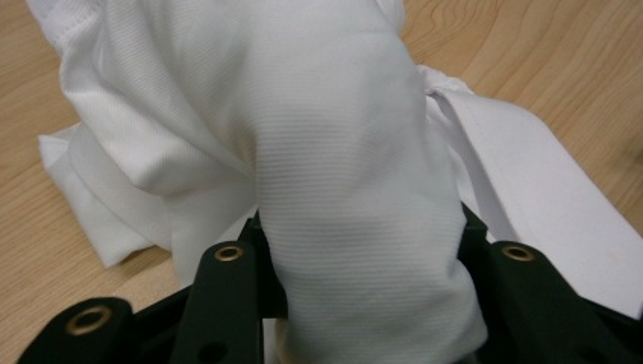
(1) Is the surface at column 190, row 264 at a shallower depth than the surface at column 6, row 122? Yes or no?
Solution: yes
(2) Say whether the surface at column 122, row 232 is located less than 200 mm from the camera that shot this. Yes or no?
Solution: yes
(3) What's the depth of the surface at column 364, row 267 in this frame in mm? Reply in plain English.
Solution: 64 mm from the camera.
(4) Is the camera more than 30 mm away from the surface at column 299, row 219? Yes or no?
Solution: yes
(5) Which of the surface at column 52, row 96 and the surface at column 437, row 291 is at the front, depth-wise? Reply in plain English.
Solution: That would be the surface at column 437, row 291.
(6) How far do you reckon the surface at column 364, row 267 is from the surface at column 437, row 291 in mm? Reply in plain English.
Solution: That's roughly 15 mm.
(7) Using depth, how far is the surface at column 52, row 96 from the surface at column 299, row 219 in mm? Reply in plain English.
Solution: Straight line: 192 mm.
